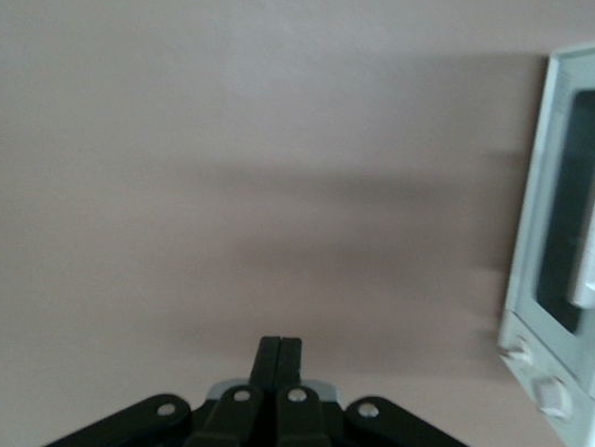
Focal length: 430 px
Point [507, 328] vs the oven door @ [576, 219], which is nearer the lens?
Looks like the oven door @ [576, 219].
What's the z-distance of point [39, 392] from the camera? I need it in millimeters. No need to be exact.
I'd estimate 594 millimeters.
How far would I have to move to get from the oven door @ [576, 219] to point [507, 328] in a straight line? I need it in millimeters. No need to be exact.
About 173 millimeters apart.
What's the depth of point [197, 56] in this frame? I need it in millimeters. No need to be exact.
The depth is 472 millimeters.
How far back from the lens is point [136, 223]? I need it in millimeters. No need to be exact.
Point [136, 223] sits about 526 millimeters away.
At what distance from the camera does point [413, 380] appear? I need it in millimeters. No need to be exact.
The depth is 574 millimeters.
